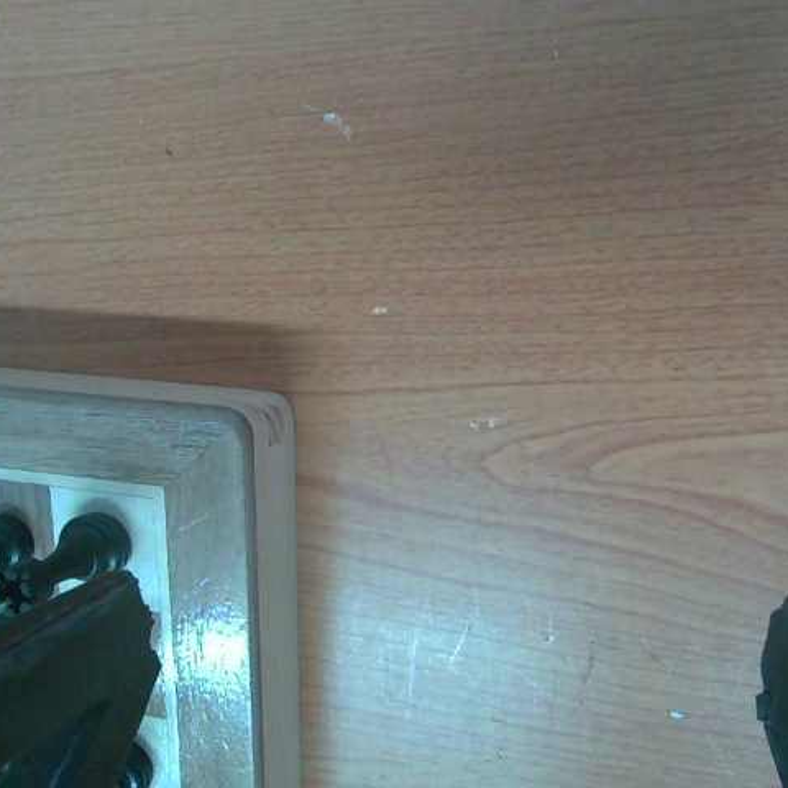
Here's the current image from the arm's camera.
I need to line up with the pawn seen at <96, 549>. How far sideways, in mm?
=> left: 88 mm
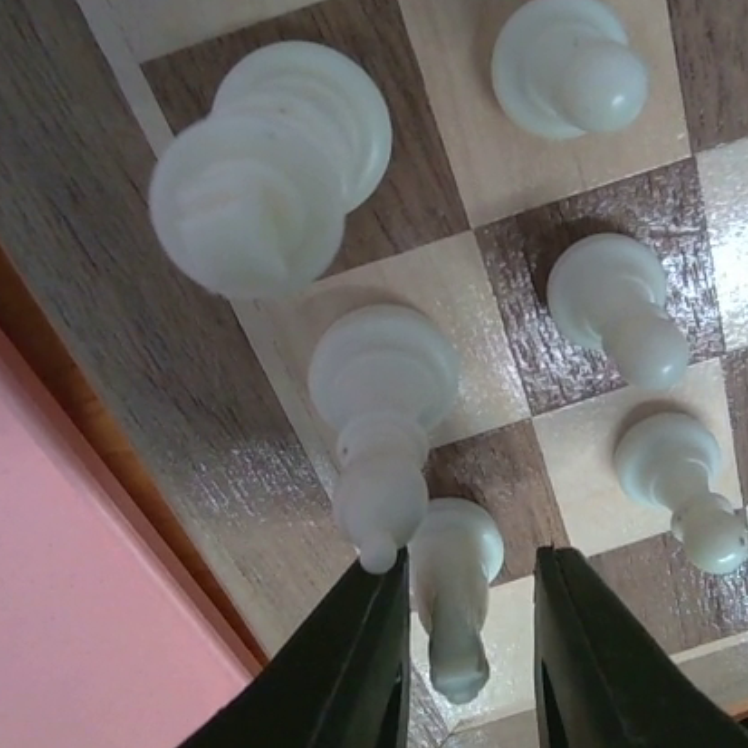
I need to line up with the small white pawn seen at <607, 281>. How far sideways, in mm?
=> right: 16 mm
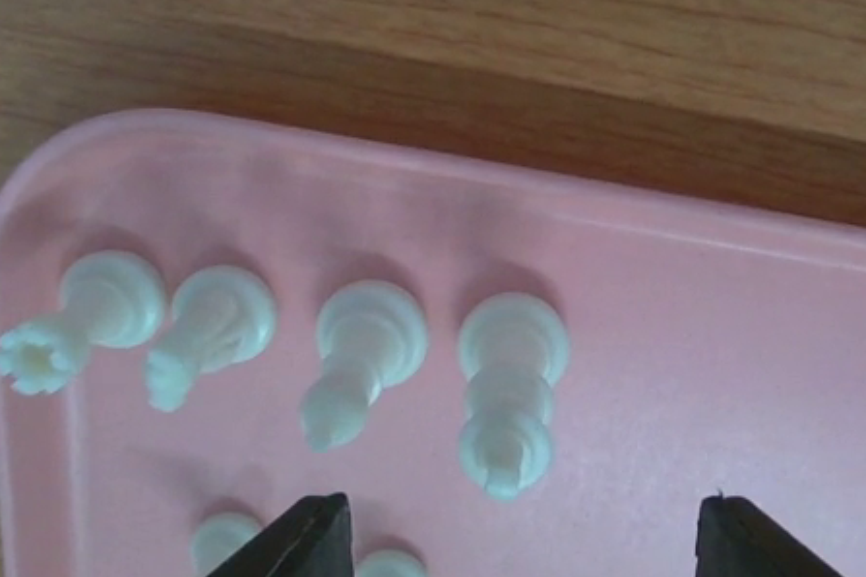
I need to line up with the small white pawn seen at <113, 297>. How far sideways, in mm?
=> left: 69 mm
